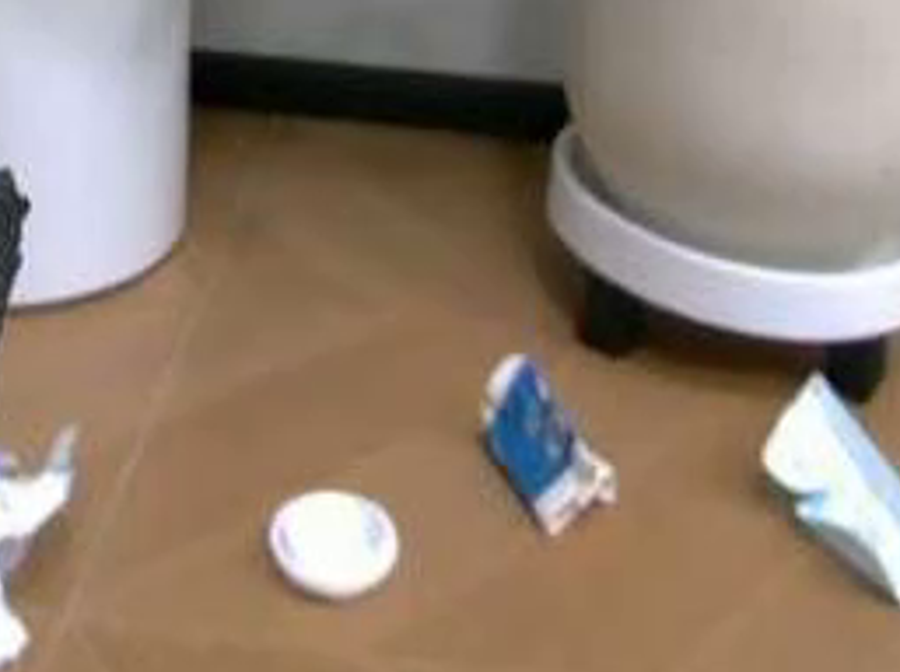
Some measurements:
the white disc located at column 330, row 551_width (inches)	3.9
spatial distance the white disc located at column 330, row 551 to the blue-and-white packet located at column 537, row 439 (inches)	7.4
